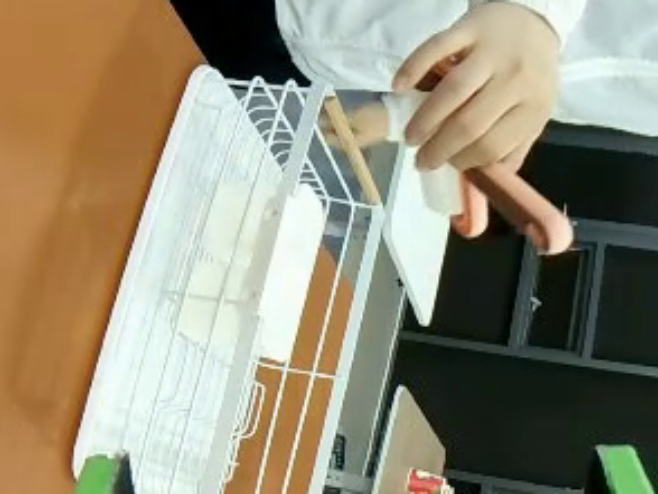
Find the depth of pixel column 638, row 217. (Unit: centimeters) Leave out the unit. 550.8
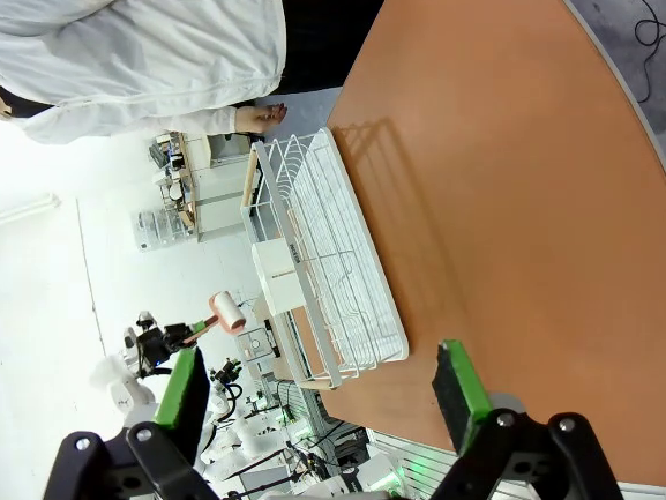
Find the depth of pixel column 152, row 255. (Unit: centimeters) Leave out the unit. 487.1
